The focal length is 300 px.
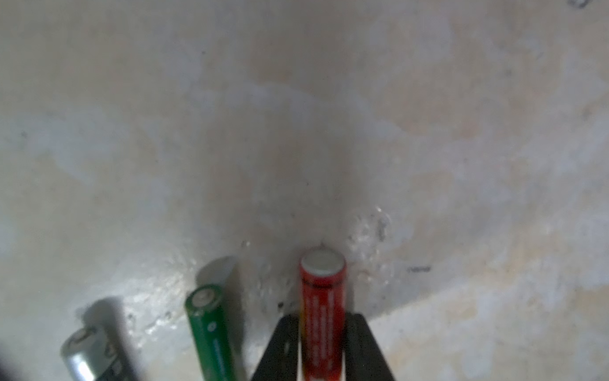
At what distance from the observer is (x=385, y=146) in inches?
3.24

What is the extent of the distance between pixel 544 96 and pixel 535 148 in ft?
0.048

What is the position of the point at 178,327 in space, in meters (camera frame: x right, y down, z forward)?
(-0.037, 0.037, 0.091)

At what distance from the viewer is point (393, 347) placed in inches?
4.23

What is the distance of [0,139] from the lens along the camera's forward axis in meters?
0.068

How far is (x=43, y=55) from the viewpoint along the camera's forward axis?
0.207 feet

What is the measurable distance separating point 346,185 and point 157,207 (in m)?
0.051

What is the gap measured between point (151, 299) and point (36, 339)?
3.2 centimetres

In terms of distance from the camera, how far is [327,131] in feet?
0.257

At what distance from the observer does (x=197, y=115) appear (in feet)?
0.236

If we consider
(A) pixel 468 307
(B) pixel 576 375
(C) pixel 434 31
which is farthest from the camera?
(B) pixel 576 375

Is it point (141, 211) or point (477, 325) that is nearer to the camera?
point (141, 211)

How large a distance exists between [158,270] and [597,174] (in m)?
0.140

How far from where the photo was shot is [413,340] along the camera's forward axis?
0.108 m

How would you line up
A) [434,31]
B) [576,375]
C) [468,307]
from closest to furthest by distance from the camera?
[434,31], [468,307], [576,375]

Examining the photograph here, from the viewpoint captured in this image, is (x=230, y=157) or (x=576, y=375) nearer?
(x=230, y=157)

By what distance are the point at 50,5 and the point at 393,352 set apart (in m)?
0.132

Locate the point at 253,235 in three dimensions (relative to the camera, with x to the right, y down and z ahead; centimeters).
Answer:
(-1.4, 1.1, 8.5)

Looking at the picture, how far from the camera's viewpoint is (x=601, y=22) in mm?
80

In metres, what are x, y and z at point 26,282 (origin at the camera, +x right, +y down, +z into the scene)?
(-0.072, 0.022, 0.080)

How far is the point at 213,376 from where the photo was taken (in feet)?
0.287

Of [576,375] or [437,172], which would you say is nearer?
[437,172]
